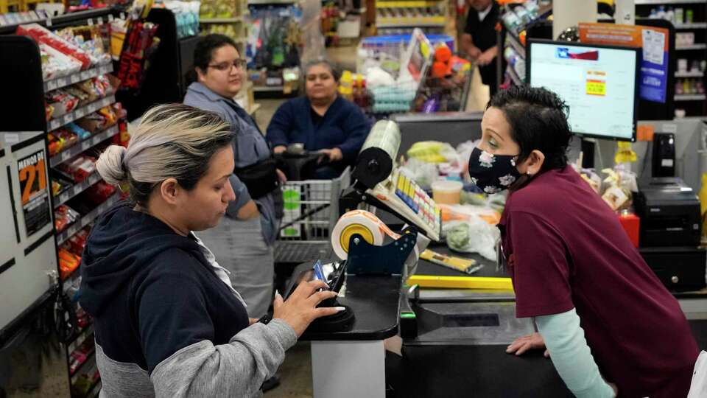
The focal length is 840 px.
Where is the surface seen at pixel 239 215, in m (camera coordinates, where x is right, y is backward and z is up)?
(-0.56, -4.12, -0.08)

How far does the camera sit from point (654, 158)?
13.7ft

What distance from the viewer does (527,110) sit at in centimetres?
229

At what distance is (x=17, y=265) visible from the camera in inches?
137

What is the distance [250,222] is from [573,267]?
2.31 metres

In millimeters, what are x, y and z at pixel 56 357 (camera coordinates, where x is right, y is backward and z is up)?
(-1366, -3842, -730)

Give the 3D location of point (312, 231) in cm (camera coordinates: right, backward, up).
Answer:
(-25, -508, -20)

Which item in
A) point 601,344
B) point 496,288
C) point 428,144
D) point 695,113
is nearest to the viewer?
point 601,344

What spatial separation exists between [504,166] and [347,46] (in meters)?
14.0

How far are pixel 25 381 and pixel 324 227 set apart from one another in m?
1.90

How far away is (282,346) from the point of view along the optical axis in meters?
1.85

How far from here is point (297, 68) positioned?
35.3 ft

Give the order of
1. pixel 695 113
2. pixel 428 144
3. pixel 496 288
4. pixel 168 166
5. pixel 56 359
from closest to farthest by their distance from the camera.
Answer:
1. pixel 168 166
2. pixel 496 288
3. pixel 56 359
4. pixel 428 144
5. pixel 695 113

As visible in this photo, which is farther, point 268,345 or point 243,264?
point 243,264

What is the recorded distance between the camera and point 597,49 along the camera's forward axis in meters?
3.95

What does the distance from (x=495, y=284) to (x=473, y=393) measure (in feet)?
2.64

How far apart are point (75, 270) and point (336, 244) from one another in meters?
2.04

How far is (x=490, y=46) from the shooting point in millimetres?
9711

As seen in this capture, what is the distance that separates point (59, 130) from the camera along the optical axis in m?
4.28

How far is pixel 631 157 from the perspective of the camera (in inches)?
156

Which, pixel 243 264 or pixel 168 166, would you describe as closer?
pixel 168 166

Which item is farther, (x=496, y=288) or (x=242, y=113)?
(x=242, y=113)

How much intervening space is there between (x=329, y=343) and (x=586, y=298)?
0.69 meters
